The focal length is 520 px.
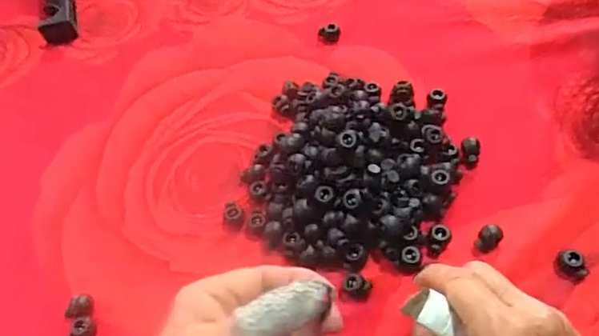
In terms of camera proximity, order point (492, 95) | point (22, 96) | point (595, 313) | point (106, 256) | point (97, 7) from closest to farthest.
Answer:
point (595, 313), point (106, 256), point (492, 95), point (22, 96), point (97, 7)

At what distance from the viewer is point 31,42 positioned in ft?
1.610

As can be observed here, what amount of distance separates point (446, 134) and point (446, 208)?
5.4cm

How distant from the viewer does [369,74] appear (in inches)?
17.08

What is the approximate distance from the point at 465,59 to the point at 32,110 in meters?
0.367

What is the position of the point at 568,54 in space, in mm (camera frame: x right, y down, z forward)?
(218, -92, 424)

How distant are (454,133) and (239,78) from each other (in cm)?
18.4

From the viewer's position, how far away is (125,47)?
1.562 ft

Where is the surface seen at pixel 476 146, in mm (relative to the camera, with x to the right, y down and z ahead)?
(128, -15, 380)

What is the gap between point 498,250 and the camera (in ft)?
1.129

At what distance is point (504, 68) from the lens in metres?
0.424

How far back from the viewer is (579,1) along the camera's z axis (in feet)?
1.491

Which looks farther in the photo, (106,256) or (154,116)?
(154,116)

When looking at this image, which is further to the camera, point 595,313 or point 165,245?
point 165,245

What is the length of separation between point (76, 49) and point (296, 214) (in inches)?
10.81

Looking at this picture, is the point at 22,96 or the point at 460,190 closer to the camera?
the point at 460,190

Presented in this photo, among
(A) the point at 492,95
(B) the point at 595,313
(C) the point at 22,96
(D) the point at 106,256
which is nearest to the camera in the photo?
(B) the point at 595,313

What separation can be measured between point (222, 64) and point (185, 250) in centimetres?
17.4

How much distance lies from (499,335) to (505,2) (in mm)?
324

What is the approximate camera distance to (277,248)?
35.8cm

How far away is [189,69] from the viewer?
46.1 cm

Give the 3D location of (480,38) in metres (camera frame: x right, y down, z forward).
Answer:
(0.153, -0.110, 0.441)

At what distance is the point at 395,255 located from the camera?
0.338 metres
